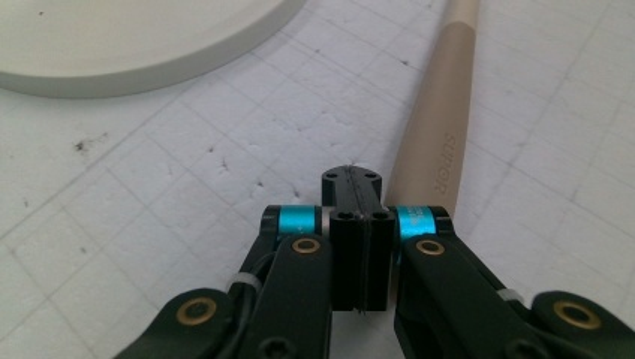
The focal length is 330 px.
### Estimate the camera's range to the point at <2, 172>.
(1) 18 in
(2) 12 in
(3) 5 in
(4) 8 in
(3) 5 in

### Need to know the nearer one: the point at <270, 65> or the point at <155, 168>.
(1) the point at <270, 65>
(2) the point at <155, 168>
(2) the point at <155, 168>

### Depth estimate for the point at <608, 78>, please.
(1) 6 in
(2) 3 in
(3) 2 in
(1) 6 in

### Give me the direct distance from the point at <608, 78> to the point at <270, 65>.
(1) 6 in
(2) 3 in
(1) 6 in

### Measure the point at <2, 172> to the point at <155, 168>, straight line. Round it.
2 in

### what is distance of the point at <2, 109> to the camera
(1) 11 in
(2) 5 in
(2) 5 in

